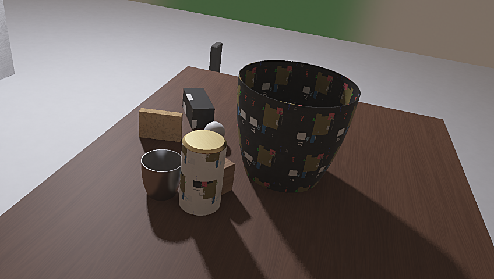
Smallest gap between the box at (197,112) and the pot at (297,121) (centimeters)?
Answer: 10.8
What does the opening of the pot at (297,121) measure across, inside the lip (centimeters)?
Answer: 20.4
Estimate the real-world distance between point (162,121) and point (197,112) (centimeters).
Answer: 8.8
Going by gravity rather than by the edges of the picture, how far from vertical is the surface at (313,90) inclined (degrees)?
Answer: 5
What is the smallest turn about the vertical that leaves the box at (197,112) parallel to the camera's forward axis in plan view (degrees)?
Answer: 22
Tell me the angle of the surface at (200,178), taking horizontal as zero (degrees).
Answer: 90
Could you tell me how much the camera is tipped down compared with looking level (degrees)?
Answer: 29
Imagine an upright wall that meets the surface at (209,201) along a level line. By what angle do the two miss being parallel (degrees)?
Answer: 0
